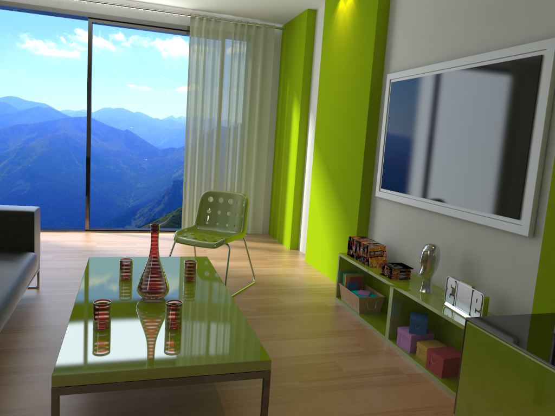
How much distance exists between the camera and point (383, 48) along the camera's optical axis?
373 cm

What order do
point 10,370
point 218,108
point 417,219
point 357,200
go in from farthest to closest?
point 218,108
point 357,200
point 417,219
point 10,370

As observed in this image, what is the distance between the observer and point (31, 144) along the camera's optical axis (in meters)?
10.7

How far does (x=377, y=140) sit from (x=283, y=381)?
212cm

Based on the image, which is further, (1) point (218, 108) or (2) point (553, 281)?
(1) point (218, 108)

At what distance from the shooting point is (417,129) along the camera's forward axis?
10.6 ft

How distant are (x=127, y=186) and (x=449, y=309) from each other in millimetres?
10211

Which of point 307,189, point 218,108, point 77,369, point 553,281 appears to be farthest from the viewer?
point 218,108

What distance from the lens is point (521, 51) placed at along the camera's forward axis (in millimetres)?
2395

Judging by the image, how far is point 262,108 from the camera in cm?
593

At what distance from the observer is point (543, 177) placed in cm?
229

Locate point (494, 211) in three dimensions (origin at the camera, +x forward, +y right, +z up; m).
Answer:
(2.55, 1.15, -0.02)

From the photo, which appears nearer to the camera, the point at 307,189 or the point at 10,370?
the point at 10,370

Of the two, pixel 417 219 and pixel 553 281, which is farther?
pixel 417 219

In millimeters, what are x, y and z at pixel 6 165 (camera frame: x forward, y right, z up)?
(10547, -5941, 934)

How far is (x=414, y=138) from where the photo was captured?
327 cm

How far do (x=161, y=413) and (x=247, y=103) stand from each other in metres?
4.35

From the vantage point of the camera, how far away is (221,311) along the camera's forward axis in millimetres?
2422

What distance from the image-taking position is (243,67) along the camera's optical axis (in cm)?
577

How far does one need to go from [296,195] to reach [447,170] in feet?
8.61

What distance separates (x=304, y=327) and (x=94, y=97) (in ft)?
31.8

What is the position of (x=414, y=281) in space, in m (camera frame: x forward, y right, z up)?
(3.11, 0.89, -0.48)

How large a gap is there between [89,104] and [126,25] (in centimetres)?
100
